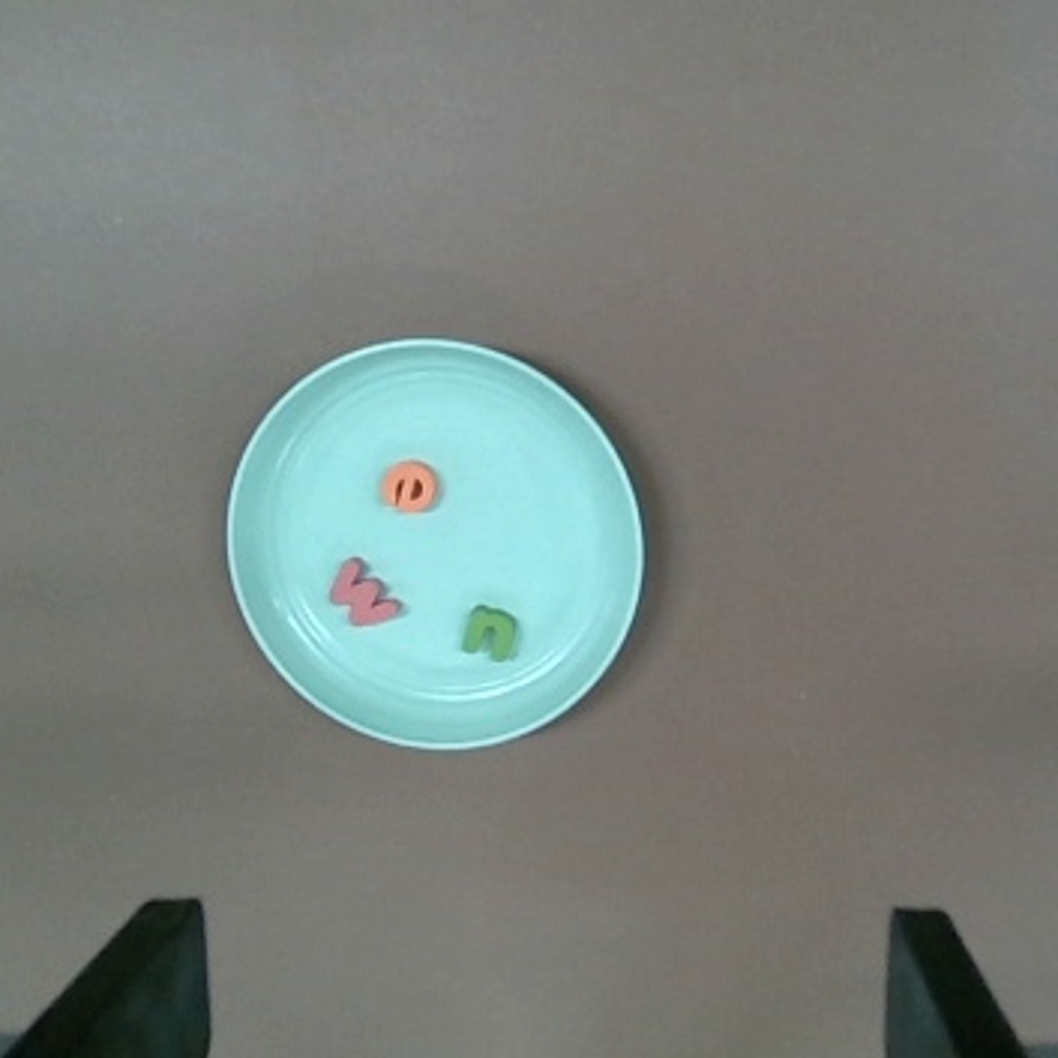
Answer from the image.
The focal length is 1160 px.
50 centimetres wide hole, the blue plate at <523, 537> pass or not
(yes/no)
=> Yes.
